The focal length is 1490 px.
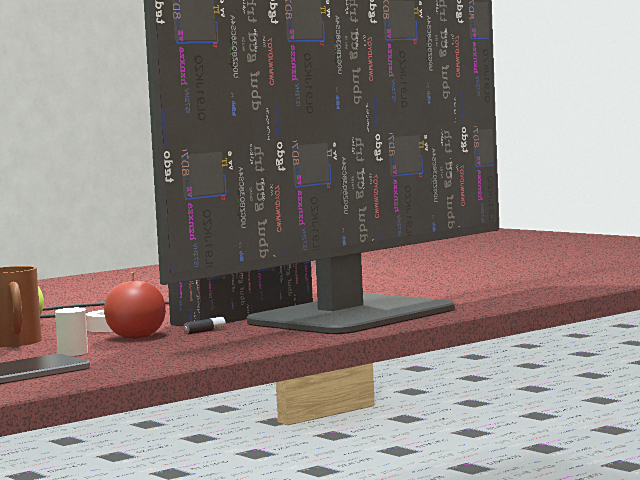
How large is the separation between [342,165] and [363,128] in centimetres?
5.8

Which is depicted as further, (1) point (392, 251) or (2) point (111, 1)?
(2) point (111, 1)

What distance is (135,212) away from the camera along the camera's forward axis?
5.87 metres

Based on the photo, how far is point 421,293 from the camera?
1.99 metres

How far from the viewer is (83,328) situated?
1.63 metres

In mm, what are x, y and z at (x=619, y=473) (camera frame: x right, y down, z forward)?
(671, 523, 3341)

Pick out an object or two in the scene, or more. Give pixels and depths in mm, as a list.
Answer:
- mug (19, 306): 1673 mm
- monitor (319, 142): 1758 mm

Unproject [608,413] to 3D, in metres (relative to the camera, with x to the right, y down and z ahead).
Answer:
(0.762, 0.458, 3.938)

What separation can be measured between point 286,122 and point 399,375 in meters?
2.93

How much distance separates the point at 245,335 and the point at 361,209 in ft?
0.74

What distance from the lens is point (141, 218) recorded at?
5.90 meters

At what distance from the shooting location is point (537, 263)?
2.25m

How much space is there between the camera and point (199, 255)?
5.350 feet

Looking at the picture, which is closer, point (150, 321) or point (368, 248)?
point (150, 321)

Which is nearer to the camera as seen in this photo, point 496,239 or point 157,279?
point 157,279

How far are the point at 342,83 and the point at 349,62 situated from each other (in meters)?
0.03

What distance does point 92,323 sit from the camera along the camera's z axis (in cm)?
179.0

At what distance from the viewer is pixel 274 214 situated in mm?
1710
